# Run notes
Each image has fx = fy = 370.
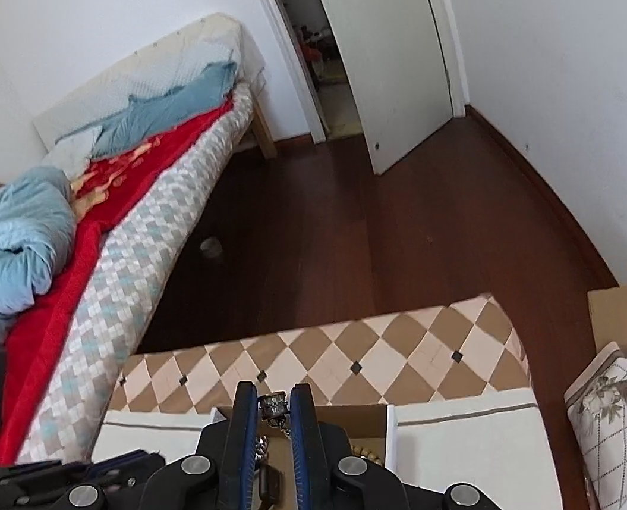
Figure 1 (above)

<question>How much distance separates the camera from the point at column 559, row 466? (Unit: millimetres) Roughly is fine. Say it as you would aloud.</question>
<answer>five hundred seventy-one millimetres</answer>
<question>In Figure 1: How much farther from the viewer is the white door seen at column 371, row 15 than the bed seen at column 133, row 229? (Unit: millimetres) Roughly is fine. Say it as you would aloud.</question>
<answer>four hundred eighty-six millimetres</answer>
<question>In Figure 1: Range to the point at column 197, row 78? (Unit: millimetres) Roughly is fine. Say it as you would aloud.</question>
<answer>one thousand seven hundred five millimetres</answer>
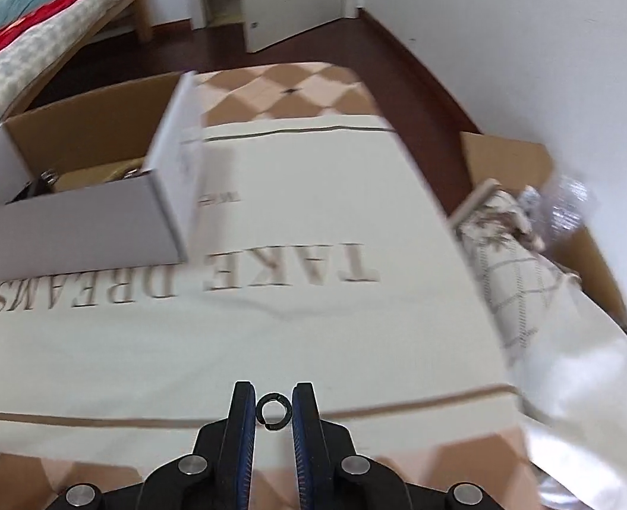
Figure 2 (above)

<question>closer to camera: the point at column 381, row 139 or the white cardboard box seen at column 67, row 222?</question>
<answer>the white cardboard box seen at column 67, row 222</answer>
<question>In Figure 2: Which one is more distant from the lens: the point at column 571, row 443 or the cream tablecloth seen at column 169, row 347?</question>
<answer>the point at column 571, row 443</answer>
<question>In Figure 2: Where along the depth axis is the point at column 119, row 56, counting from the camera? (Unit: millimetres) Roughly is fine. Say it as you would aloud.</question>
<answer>one thousand five hundred eighty-six millimetres</answer>
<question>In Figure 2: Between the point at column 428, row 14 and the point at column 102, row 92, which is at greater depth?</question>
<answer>the point at column 428, row 14</answer>
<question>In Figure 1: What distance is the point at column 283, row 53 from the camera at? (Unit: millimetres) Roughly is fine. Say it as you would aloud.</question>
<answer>one thousand eight hundred eight millimetres</answer>
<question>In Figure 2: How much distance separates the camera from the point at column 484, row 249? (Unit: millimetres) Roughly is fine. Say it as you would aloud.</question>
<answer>five hundred forty-seven millimetres</answer>
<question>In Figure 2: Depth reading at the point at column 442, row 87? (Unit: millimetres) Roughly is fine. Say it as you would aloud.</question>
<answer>one thousand one hundred sixty-one millimetres</answer>
